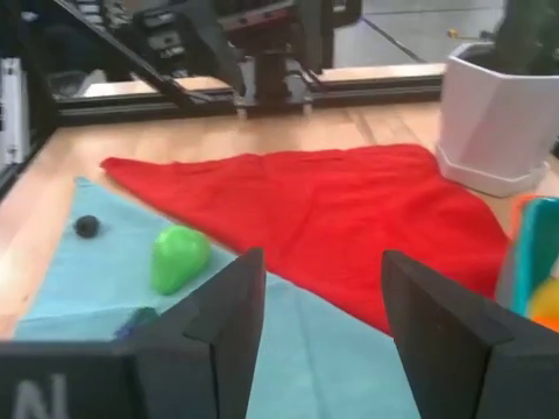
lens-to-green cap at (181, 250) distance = 13in
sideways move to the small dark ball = left 9in
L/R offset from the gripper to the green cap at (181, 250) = left 4in
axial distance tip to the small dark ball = 10in
